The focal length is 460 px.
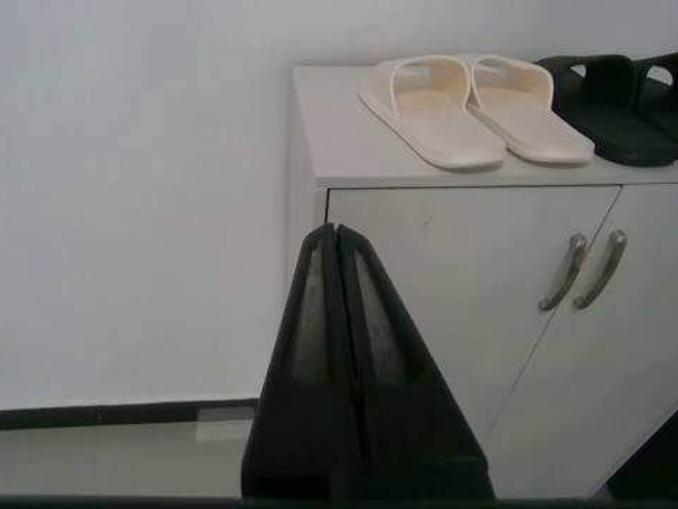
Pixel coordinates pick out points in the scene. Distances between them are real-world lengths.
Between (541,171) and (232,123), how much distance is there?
14.50 inches

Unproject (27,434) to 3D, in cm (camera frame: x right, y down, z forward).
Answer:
(-61.4, 35.6, 84.1)

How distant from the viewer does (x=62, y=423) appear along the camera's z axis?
85.2 cm

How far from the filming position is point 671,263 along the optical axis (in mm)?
449

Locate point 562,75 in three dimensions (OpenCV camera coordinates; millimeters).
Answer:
(228, -184, 492)

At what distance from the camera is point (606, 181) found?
0.373 metres

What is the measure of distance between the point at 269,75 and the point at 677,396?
647 mm

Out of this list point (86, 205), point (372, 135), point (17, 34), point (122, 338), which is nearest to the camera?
point (372, 135)

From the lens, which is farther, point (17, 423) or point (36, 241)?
point (17, 423)

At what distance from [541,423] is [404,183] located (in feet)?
1.464

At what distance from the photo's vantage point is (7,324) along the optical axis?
0.692 m

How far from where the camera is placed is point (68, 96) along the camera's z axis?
50.9 cm

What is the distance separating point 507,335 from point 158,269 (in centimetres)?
49.0

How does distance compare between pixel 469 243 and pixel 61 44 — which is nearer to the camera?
pixel 469 243

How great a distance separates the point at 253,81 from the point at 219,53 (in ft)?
0.162

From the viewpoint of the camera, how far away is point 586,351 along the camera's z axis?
0.522 metres

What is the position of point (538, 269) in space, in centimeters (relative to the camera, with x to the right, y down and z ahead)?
(17.6, 1.3, 42.2)

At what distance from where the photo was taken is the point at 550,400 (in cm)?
57.8

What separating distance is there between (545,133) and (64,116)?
0.517 metres

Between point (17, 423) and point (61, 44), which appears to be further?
point (17, 423)

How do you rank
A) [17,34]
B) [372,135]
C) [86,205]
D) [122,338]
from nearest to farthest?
[372,135] → [17,34] → [86,205] → [122,338]

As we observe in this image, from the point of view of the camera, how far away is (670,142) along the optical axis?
398mm

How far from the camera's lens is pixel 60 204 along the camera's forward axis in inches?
23.04
